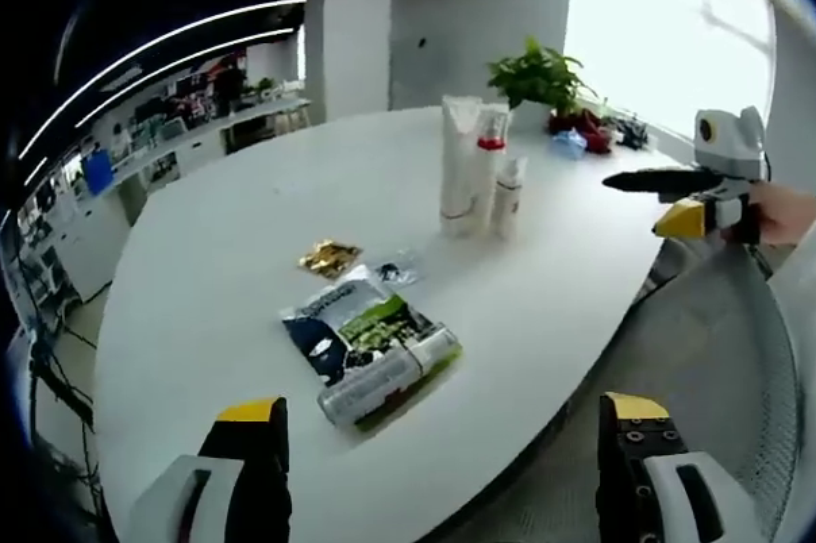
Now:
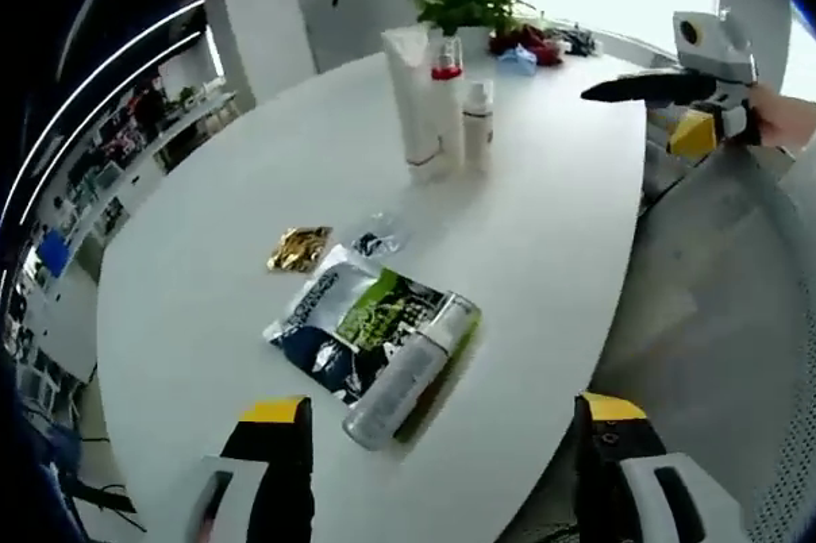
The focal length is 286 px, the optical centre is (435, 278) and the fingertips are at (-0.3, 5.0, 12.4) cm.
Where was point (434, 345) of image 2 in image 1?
[414, 359]
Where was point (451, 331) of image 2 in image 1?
[431, 353]
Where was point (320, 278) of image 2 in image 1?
[340, 286]
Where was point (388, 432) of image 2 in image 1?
[353, 414]
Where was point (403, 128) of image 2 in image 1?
[443, 184]
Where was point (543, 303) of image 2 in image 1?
[520, 355]
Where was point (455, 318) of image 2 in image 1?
[438, 344]
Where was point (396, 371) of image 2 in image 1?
[376, 370]
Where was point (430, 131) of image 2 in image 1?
[465, 191]
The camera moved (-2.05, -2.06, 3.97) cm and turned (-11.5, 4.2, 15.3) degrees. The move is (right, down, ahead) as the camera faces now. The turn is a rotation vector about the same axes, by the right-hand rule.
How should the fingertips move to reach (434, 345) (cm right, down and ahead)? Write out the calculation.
In image 1: (414, 359)
Lens distortion: small
Corrected for the turn = (414, 359) rotated by (11.5, -4.2, -15.3) degrees = (408, 306)
Disparity in y = 306 - 345 = -39 px
Pixels from centre = 306 - 278 = 28 px
Depth = (focal length · move down - pixels from centre · move ahead) / disparity = (286 · (-2.06) - 28 · 3.97) / (-39) = (-589.16 - 111.16) / (-39) = -700.32 / (-39) = 18.0 cm
Right of the camera = (x - centre x) · depth / focal length = (434 - 435) · 18.0 / 286 = -0.1 cm
Down from the camera = (y - centre y) · depth / focal length = (345 - 278) · 18.0 / 286 = 4.2 cm
Offset = (right, down, depth) - fingertips = (-0.1, 4.2, 18.0) - (-0.3, 5.0, 12.4) = (0.2, -0.8, 5.6) cm
Between the fingers? no
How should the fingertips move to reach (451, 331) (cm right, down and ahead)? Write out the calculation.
In image 1: (431, 353)
Lens distortion: small
Corrected for the turn = (431, 353) rotated by (11.5, -4.2, -15.3) degrees = (422, 296)
Disparity in y = 296 - 331 = -35 px
Pixels from centre = 296 - 278 = 18 px
Depth = (focal length · move down - pixels from centre · move ahead) / disparity = (286 · (-2.06) - 18 · 3.97) / (-35) = (-589.16 - 71.46) / (-35) = -660.62 / (-35) = 18.9 cm
Right of the camera = (x - centre x) · depth / focal length = (451 - 435) · 18.9 / 286 = 1.1 cm
Down from the camera = (y - centre y) · depth / focal length = (331 - 278) · 18.9 / 286 = 3.5 cm
Offset = (right, down, depth) - fingertips = (1.1, 3.5, 18.9) - (-0.3, 5.0, 12.4) = (1.4, -1.5, 6.5) cm
Between the fingers? no
